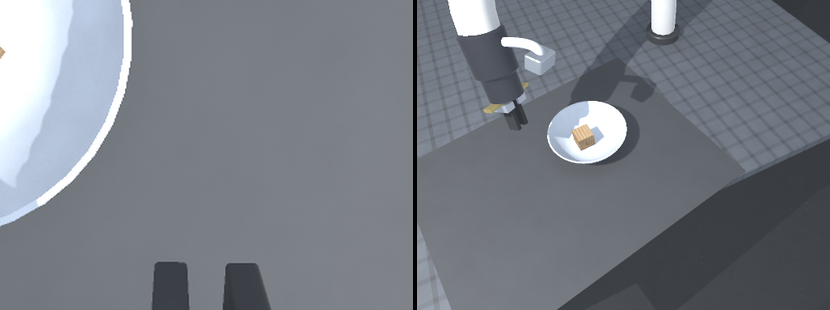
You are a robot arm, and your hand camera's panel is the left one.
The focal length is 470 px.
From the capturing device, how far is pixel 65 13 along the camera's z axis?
8.05 inches

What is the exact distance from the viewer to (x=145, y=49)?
0.231m

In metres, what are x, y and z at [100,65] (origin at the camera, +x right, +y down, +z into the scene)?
(-0.044, -0.037, 0.197)

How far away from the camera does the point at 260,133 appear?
25.6cm

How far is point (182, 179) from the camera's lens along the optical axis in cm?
24.5

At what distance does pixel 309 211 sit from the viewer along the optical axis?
27.1cm

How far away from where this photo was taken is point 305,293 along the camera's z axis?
276mm

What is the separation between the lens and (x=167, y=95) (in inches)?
9.35

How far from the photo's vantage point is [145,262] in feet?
0.798

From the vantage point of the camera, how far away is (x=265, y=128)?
25.6cm

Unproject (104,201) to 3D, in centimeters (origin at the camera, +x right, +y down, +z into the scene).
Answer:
(-5.1, 2.3, 23.3)

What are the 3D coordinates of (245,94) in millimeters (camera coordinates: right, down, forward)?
(20, -31, 250)
